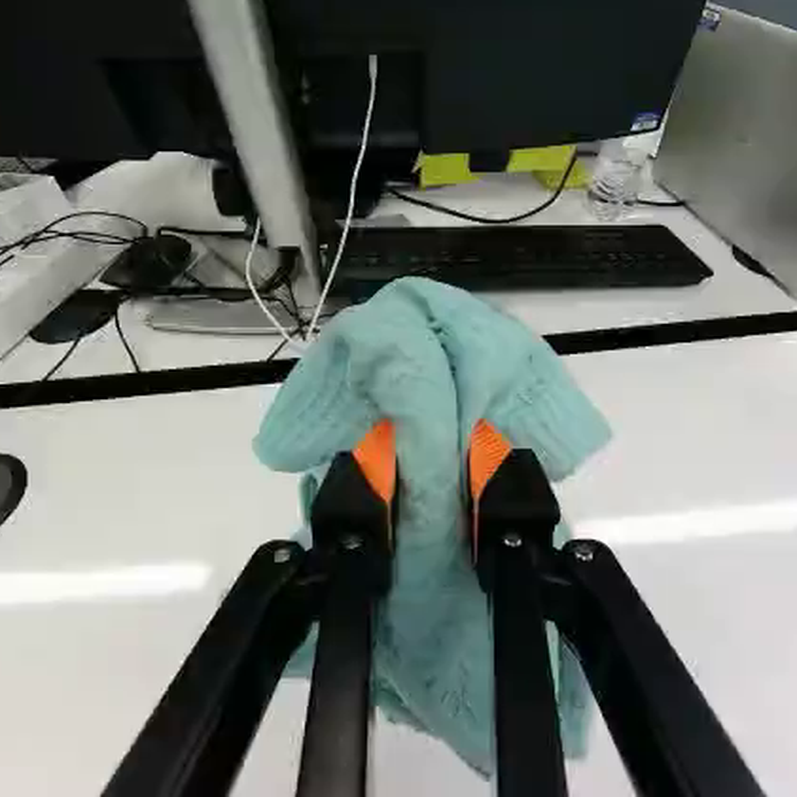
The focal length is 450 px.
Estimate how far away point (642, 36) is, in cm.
41.5
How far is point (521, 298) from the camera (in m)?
0.519
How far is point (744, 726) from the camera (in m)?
0.259
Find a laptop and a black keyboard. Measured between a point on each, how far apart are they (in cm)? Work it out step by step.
Laptop: at (786, 129), depth ≈ 47.7 cm
Black keyboard: at (479, 258), depth ≈ 51.7 cm
Gap across the image ≈ 35.0 cm
Depth gap = 51.7 - 47.7 = 4.0 cm
Total distance = sqrt(gap across the image^2 + depth gap^2) = sqrt(35.0^2 + 4.0^2) = 35.2 cm
